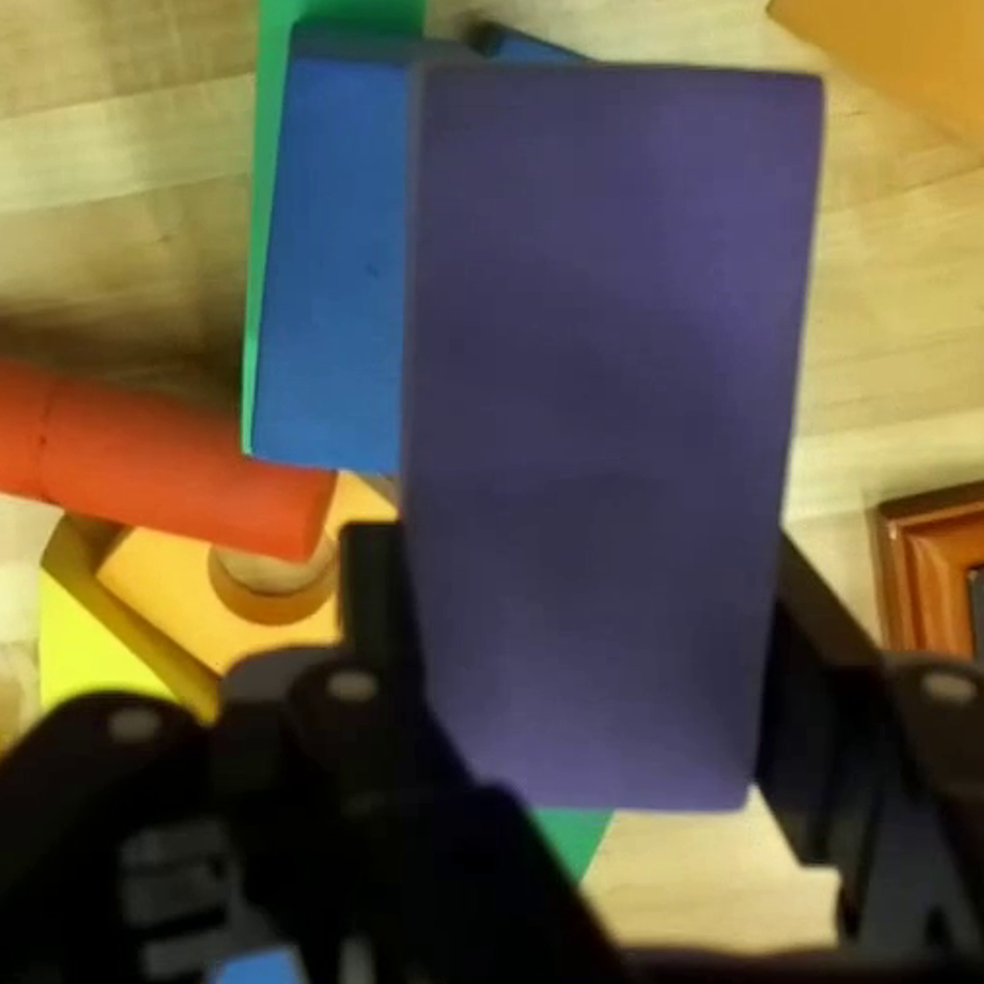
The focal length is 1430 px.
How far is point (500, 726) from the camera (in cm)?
14.7
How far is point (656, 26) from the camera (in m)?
0.38
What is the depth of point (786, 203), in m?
0.13
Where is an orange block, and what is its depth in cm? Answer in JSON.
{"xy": [926, 8], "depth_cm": 35.5}
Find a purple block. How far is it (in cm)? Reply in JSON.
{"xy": [615, 177], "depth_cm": 13.2}
